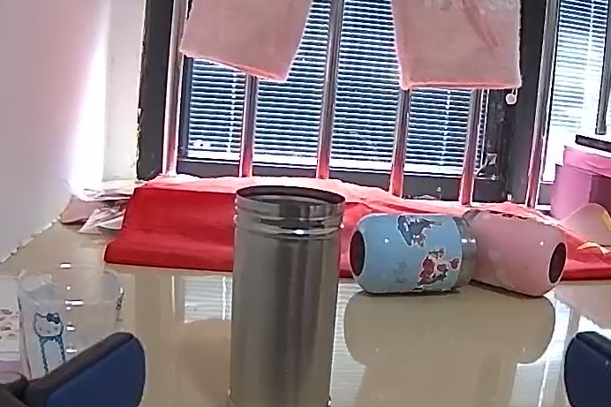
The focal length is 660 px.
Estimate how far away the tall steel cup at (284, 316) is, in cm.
38.7
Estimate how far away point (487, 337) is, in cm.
58.4
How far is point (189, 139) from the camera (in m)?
1.203
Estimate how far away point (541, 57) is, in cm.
120.9
